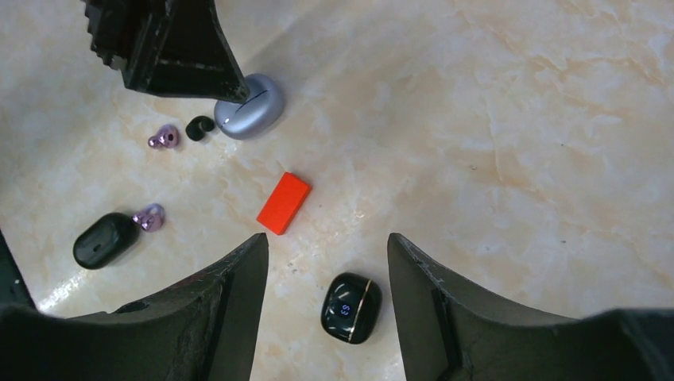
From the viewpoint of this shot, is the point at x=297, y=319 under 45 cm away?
yes
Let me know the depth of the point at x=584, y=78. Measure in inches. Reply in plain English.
Measured from the camera, the point at x=584, y=78 is 10.4 in away.
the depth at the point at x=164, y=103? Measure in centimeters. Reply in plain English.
The estimated depth of the point at x=164, y=103 from the camera is 34.2 cm.
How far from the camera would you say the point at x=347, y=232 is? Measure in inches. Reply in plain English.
In this image, the depth of the point at x=347, y=232 is roughly 11.6 in.
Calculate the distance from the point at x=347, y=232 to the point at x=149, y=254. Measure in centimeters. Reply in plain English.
Taking depth into account, the point at x=347, y=232 and the point at x=149, y=254 are 19.9 cm apart.
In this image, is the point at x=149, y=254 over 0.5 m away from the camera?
no
